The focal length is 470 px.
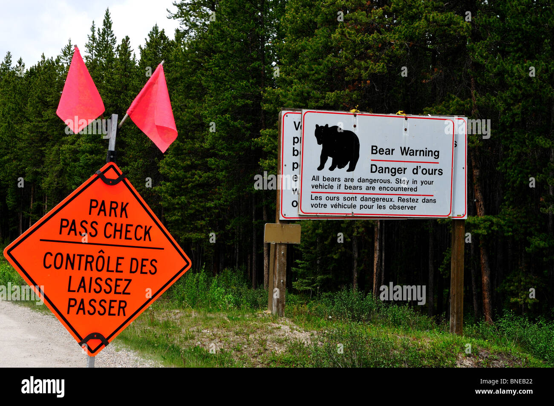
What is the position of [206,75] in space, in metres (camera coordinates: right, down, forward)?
(-3.86, -6.98, 25.72)

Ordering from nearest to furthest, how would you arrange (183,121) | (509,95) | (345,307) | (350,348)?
(350,348)
(345,307)
(509,95)
(183,121)

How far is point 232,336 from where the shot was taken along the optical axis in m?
8.50

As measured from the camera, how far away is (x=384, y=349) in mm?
7117

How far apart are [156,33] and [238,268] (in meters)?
18.3

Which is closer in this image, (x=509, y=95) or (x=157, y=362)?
(x=157, y=362)

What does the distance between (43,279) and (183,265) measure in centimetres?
126

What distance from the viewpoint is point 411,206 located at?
9727 mm

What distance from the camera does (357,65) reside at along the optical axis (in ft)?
61.3

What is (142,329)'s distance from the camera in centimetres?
988

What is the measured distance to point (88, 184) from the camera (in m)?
4.29

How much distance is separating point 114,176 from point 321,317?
7.24m

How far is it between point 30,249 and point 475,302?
70.1 feet

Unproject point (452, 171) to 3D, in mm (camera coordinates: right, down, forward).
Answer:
(3734, -670, 9977)

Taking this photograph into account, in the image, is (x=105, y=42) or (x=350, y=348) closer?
(x=350, y=348)

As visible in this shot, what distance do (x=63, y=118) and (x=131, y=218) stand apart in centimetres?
112

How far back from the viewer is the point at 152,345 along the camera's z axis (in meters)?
8.52

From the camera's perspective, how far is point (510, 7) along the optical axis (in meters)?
15.5

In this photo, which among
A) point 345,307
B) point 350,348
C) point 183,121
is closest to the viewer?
point 350,348

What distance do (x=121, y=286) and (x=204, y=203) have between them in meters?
23.9

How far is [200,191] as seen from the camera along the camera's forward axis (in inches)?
1104

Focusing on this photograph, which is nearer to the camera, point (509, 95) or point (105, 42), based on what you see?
point (509, 95)

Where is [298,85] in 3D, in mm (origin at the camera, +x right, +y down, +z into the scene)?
(956, -5104, 20453)
